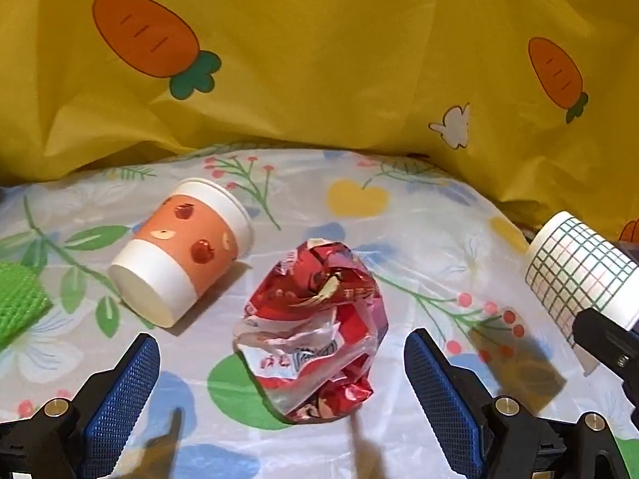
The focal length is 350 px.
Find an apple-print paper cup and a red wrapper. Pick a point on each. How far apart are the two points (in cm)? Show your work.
Apple-print paper cup: at (198, 230), depth ~ 20.3 cm
Red wrapper: at (313, 326), depth ~ 16.5 cm
Offset in the image plane ~ 8.0 cm
Depth offset = 20.3 - 16.5 = 3.8 cm
Distance = sqrt(offset in the image plane**2 + depth offset**2) = sqrt(8.0**2 + 3.8**2) = 8.9 cm
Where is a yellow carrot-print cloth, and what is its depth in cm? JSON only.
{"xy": [141, 37], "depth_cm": 30.6}
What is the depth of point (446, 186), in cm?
37.2
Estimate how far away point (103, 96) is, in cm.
31.6
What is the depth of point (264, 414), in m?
0.170
